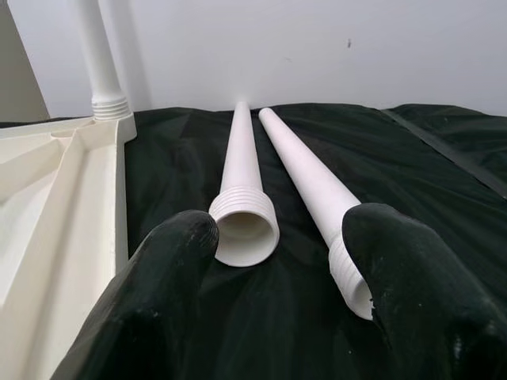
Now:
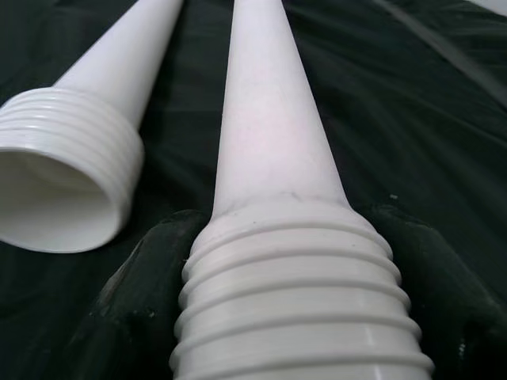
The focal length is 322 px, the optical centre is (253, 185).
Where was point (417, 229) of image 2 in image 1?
on the gripper
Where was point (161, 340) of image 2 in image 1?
[326, 275]
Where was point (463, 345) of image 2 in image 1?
on the gripper
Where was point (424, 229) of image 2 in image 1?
on the gripper
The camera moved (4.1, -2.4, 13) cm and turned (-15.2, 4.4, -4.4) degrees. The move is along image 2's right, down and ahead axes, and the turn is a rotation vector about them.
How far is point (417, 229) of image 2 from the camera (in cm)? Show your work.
Match in image 1: it moves with the camera, so can't triangulate
Depth ≈ 7.0 cm
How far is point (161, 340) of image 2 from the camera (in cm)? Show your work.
Match in image 1: (326, 275)
Lens distortion: small
With the camera's turn undone = (326, 275) rotated by (15.2, -4.4, 4.4) degrees = (294, 191)
Disparity in y = 191 - 340 = -149 px
Pixels from centre = 191 - 185 = 6 px
Depth = (focal length · move down - pixels from centre · move ahead) / disparity = (322 · (-2.4) - 6 · 13) / (-149) = (-772.8 - 78) / (-149) = -850.8 / (-149) = 5.7 cm
